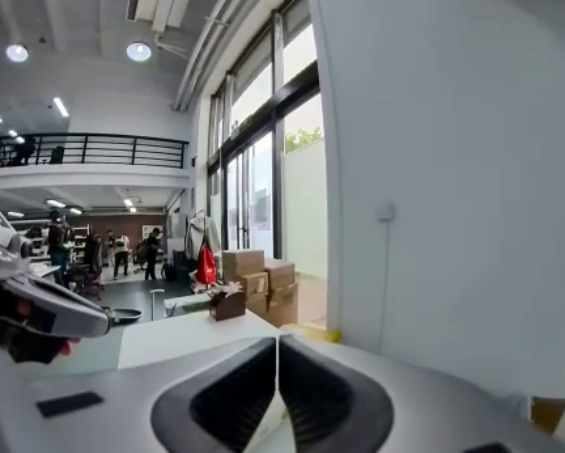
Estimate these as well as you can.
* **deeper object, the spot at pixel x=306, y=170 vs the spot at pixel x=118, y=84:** spot at pixel x=118, y=84
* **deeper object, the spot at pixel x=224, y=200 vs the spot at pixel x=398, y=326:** spot at pixel x=224, y=200
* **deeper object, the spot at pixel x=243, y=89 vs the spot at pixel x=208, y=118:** spot at pixel x=208, y=118
